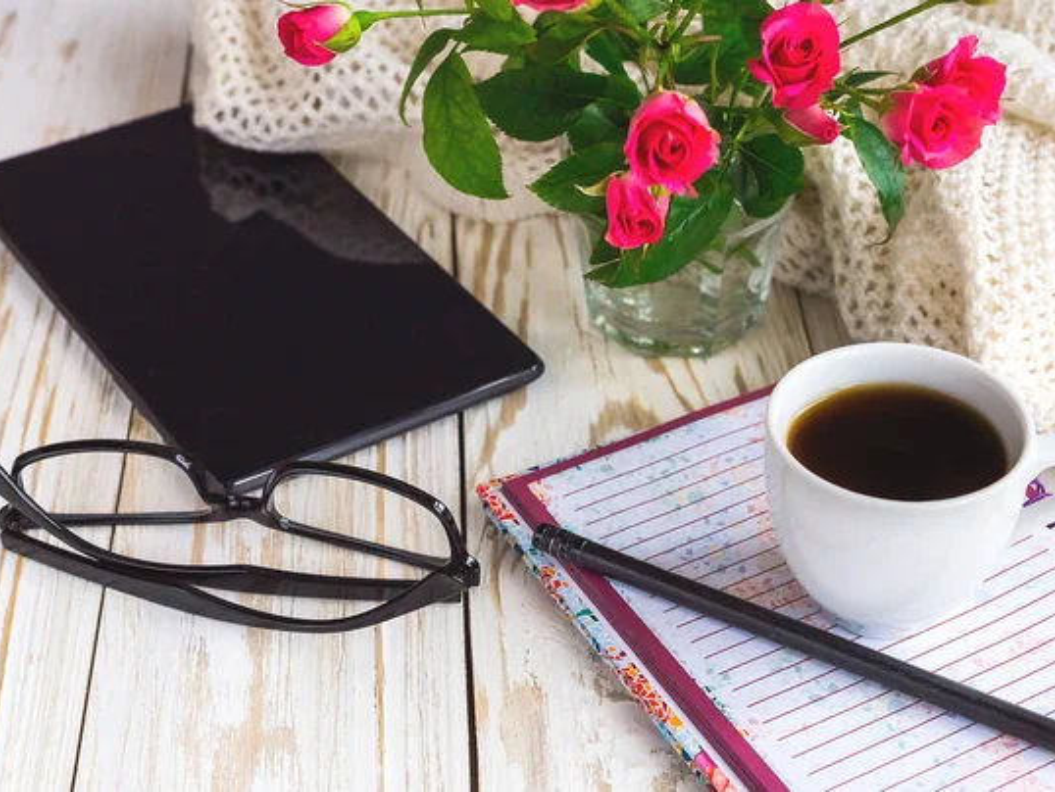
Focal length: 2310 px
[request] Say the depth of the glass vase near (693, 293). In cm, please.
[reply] 70.3 cm.
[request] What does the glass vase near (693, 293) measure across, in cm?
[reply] 6.0 cm.
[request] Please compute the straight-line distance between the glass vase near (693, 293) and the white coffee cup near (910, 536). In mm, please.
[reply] 163 mm.
